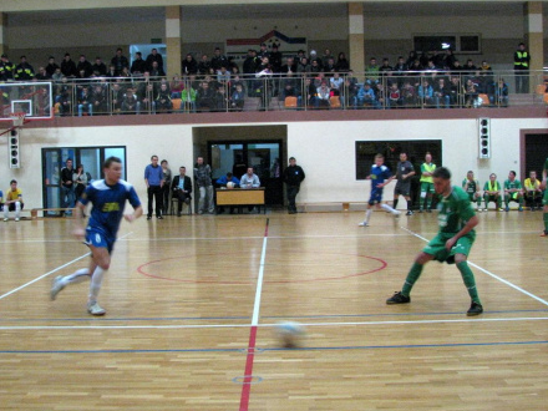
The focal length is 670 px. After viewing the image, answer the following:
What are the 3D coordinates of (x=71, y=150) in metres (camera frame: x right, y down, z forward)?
(-7.71, -2.11, 25.49)

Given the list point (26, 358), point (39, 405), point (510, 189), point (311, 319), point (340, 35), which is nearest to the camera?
point (39, 405)

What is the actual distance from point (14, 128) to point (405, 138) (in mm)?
14751

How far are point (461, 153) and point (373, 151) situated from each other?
130 inches

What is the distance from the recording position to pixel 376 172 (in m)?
18.4

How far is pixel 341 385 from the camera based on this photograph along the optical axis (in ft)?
16.4

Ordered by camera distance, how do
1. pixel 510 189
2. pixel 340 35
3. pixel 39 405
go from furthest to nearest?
pixel 340 35, pixel 510 189, pixel 39 405

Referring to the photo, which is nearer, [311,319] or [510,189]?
[311,319]

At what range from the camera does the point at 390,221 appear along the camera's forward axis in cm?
2008

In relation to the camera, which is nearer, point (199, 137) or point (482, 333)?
point (482, 333)

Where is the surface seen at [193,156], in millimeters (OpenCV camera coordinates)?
(-3066, -1877, 25653)

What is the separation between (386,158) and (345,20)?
9.55m

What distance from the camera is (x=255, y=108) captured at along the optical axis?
25.1 metres

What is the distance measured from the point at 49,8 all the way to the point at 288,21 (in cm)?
1079

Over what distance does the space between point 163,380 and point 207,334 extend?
143cm

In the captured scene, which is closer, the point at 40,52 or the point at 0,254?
the point at 0,254

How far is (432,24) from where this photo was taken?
31916 millimetres

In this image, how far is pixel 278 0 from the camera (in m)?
27.9

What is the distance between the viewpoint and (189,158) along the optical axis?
83.2 ft

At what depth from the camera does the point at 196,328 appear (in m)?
6.85

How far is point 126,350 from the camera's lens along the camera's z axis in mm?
6011

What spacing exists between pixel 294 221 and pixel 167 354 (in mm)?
15191

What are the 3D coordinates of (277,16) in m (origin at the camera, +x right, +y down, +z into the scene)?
(0.14, -8.78, 31.41)
